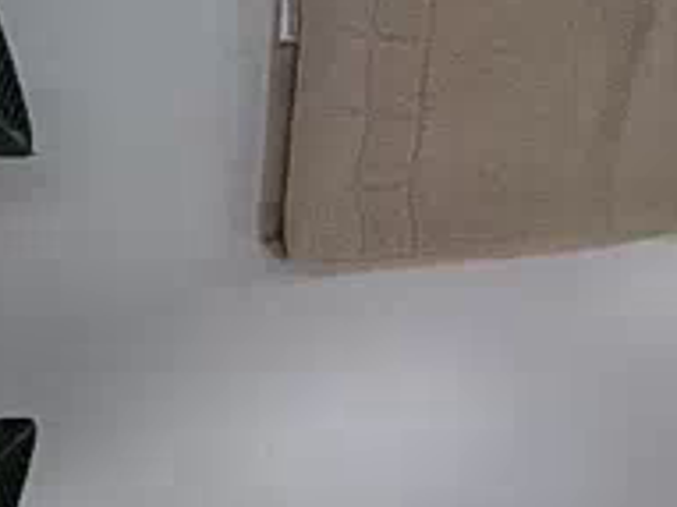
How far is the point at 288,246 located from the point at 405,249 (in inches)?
2.52

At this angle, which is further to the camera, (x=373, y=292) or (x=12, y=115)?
(x=373, y=292)

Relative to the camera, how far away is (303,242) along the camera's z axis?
0.309 meters

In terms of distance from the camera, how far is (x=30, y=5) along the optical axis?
23.3cm

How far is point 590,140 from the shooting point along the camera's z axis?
40.3 centimetres

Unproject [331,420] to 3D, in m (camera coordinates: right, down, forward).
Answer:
(-0.004, 0.077, 0.351)

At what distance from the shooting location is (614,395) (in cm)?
49.9

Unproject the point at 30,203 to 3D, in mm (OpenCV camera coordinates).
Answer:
(-100, -16, 247)

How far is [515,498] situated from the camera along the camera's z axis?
0.459 meters

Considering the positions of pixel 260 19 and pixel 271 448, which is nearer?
pixel 260 19

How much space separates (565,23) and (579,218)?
0.102 meters

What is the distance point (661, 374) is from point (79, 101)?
1.425 feet

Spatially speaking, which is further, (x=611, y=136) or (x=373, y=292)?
(x=611, y=136)

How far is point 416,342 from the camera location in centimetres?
37.3

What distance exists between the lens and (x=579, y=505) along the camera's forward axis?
19.93 inches

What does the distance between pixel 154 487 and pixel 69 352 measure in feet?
0.233

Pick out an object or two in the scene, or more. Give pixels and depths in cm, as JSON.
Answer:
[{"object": "small white label", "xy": [288, 1], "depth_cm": 28.8}]

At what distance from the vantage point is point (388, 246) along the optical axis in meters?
0.339
